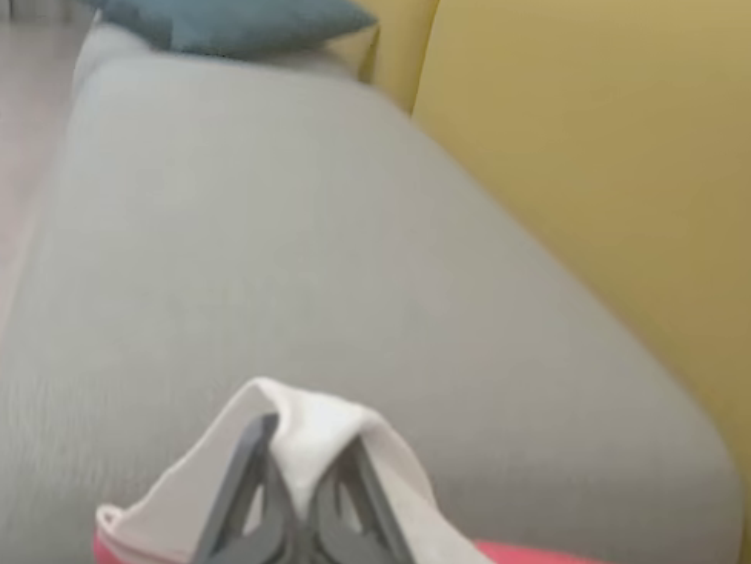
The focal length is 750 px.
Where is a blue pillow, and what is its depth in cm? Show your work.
Position in the image: (231, 6)
Edge pixels: (91, 6), (357, 6)
Apparent span = 357 - 91 = 266 px
Actual span ≈ 53.5 cm
Distance from the camera = focal length · actual span / apparent span = 750 · 53.5 / 266 = 150.8 cm
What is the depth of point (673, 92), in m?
0.731
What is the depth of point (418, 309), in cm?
60.7
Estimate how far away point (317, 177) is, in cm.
85.2
